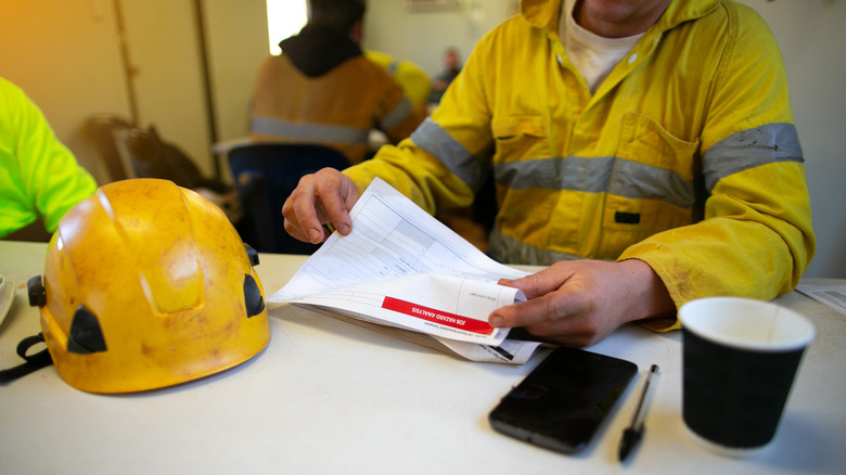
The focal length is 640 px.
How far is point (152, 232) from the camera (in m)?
0.530
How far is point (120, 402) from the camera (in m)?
0.509
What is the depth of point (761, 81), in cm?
74.7
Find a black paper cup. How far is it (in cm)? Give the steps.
Pixel: (739, 370)
Opposite edges: (725, 453), (751, 299)
Size in the image = sqrt((751 - 725)^2 + (453 - 299)^2) = 156 px
Actual size: about 10.4 cm
Depth = focal length * actual size / size in the image = 640 * 10.4 / 156 = 42.7 cm
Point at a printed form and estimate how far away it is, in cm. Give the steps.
Pixel: (411, 278)
Opposite edges: (322, 245), (537, 343)
Size in the image = sqrt((537 - 322)^2 + (343 - 245)^2) = 236 px
Actual size: about 24.3 cm
Depth = focal length * actual size / size in the image = 640 * 24.3 / 236 = 65.9 cm
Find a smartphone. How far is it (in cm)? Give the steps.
Pixel: (563, 399)
Opposite edges: (499, 432), (633, 363)
Size in the image = sqrt((633 - 499)^2 + (432 - 363)^2) = 151 px
Actual size: about 11.5 cm
Depth = focal length * actual size / size in the image = 640 * 11.5 / 151 = 48.7 cm
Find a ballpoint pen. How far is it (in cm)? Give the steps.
Pixel: (636, 420)
Opposite edges: (622, 461), (655, 364)
Size in the image = sqrt((655 - 622)^2 + (461 - 364)^2) = 102 px
Actual size: about 7.1 cm
Depth = focal length * actual size / size in the image = 640 * 7.1 / 102 = 44.5 cm
